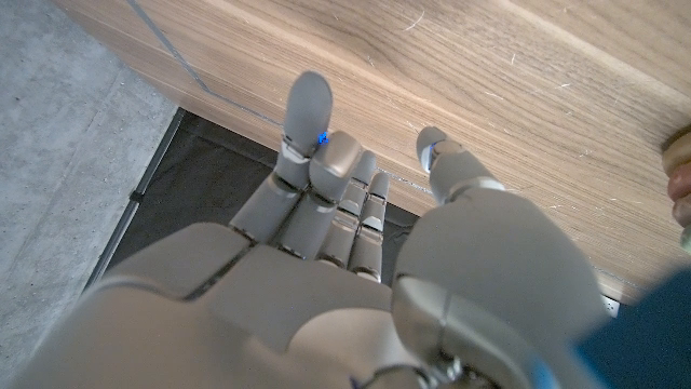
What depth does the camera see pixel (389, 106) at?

Approx. 10.5 in.

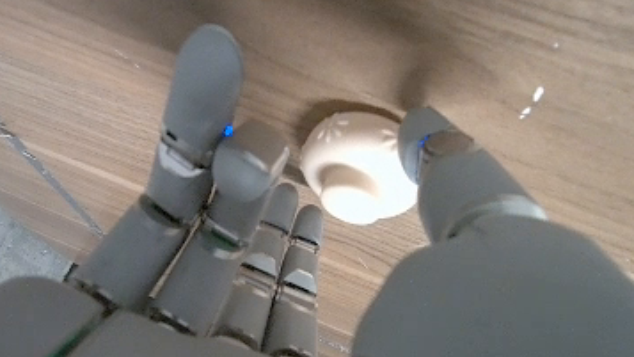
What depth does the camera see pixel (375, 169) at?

Approx. 5.9 in.

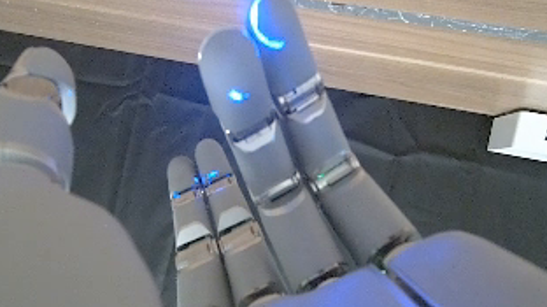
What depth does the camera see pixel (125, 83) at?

Approx. 23.9 in.

